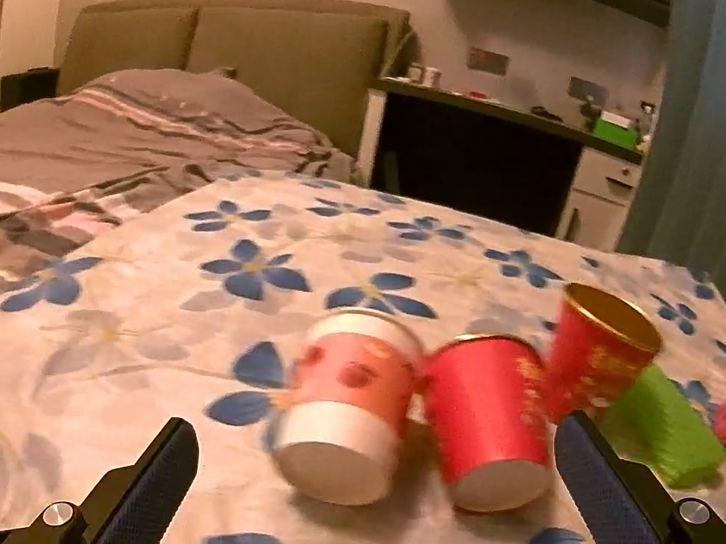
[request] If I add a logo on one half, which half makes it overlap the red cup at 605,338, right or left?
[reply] Right.
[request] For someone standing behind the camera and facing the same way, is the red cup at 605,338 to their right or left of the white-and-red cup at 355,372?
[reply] Right.
